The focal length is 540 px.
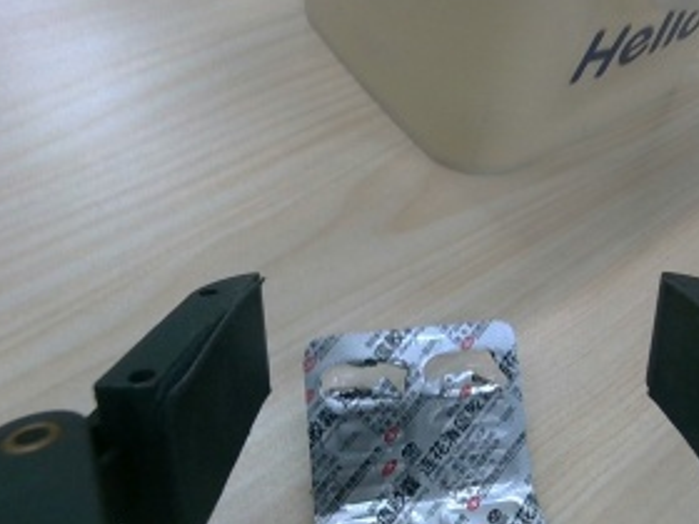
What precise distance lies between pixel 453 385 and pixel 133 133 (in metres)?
0.156

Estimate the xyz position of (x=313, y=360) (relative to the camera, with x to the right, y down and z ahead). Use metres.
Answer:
(-0.009, 0.025, 0.142)

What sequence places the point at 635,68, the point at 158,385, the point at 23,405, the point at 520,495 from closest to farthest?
1. the point at 158,385
2. the point at 520,495
3. the point at 23,405
4. the point at 635,68

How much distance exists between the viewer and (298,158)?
0.693 ft

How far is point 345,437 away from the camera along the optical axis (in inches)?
5.50

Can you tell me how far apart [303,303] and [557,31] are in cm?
11.4

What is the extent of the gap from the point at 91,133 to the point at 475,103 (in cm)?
14.4

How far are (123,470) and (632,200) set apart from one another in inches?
7.77

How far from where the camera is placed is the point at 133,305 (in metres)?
0.178

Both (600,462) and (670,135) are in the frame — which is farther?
(670,135)

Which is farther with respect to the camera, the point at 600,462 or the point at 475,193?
the point at 475,193

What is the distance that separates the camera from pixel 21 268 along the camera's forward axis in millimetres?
185

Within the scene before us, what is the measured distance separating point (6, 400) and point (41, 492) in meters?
0.123

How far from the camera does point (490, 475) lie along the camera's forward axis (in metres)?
0.139

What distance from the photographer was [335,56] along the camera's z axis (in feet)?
0.802

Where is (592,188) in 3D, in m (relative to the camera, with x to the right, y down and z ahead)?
(0.096, -0.029, 0.204)

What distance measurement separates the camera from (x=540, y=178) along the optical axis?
20.7 centimetres

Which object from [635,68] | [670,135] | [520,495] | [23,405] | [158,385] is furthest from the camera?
[670,135]

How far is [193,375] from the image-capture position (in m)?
0.073

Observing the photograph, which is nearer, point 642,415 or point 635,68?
point 642,415

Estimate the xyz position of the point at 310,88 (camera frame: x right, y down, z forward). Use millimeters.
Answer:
(-15, -73, 233)

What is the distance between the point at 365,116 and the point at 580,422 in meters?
0.143

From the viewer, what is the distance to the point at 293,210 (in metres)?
0.198
